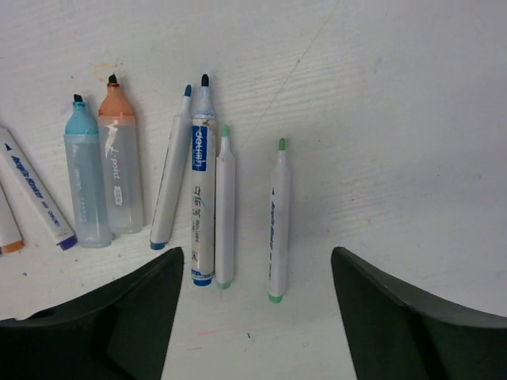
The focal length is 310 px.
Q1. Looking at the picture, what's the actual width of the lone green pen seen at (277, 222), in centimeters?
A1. ~1.3 cm

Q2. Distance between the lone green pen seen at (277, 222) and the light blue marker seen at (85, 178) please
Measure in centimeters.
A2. ~12.9 cm

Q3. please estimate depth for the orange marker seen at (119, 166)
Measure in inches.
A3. ~7.9 in

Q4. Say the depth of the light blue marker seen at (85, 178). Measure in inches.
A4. ~8.0 in

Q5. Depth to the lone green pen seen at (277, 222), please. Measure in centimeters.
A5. ~21.1 cm

